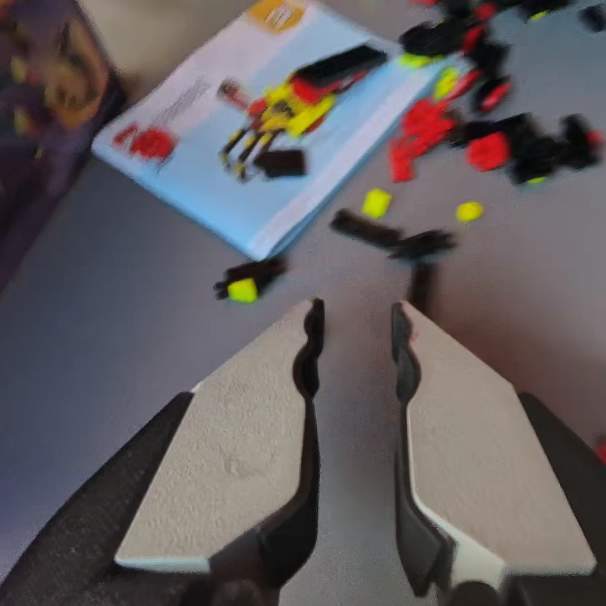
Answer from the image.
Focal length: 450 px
Camera distance of the surface at (307, 429) (cm)? 8.4
Now determine: the surface at (502, 170) or the surface at (465, 395), which is farther from the camera? surface at (502, 170)
For this image, determine the depth of the surface at (405, 358). In cm, please. 10.3
